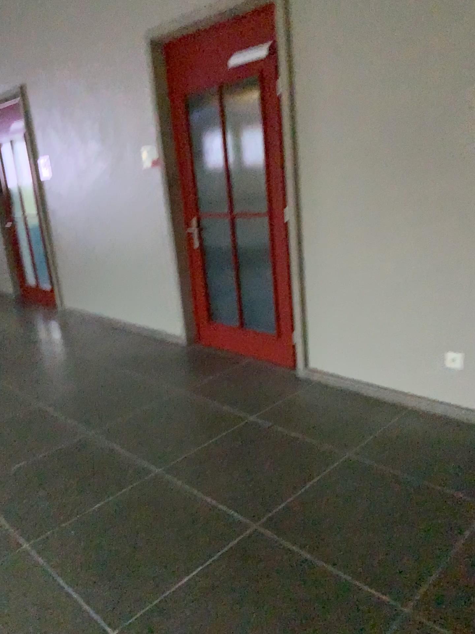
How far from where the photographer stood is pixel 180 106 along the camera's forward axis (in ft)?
13.1

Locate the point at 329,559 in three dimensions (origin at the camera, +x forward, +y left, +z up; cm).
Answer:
(194, -34, -92)

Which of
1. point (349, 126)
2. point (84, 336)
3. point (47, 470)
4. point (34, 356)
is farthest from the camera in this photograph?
point (84, 336)

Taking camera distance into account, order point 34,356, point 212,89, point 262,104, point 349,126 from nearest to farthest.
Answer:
point 349,126, point 262,104, point 212,89, point 34,356

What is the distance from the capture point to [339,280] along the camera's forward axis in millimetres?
3264

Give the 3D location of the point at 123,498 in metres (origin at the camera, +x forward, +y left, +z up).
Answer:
(2.43, 0.52, -0.87)

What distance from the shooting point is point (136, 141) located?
14.5ft

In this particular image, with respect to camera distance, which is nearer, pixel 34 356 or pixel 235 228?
pixel 235 228

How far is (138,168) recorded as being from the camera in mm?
4477

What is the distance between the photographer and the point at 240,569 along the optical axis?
6.34ft

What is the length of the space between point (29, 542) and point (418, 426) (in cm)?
197

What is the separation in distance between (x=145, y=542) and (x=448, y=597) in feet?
3.71

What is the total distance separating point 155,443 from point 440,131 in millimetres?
2193

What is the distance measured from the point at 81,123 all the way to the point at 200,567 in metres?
4.25

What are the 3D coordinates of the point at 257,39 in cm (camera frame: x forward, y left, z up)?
(333, -13, 171)

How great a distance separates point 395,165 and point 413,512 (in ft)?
5.68

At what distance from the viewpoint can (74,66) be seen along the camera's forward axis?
478 cm

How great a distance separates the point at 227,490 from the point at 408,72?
2.23 meters

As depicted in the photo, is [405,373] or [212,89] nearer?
[405,373]

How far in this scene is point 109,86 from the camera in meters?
4.48

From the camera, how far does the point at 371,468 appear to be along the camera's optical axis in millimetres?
2471

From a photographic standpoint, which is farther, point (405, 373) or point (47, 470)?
point (405, 373)

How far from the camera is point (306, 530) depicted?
2.11m
